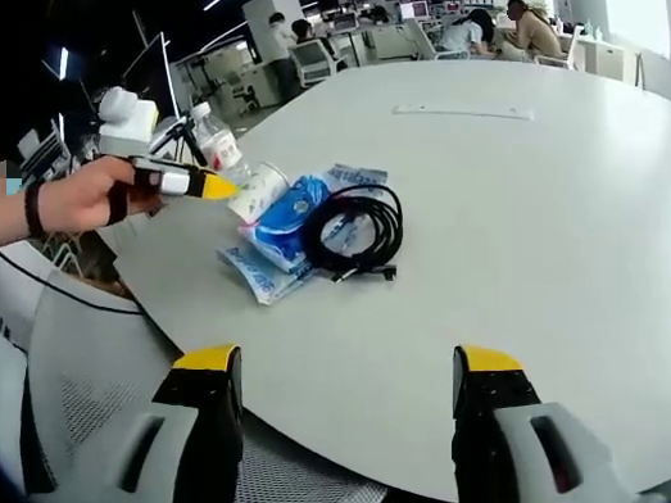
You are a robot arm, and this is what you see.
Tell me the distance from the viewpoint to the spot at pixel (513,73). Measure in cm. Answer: It's 56.0 cm away.
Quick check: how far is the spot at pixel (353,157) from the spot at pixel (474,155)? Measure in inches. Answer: It comes to 7.6 in.
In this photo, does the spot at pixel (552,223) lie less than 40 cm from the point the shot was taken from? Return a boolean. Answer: True
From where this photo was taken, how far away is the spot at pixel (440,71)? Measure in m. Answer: Roughly 0.681 m.
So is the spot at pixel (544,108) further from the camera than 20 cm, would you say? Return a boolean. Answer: True
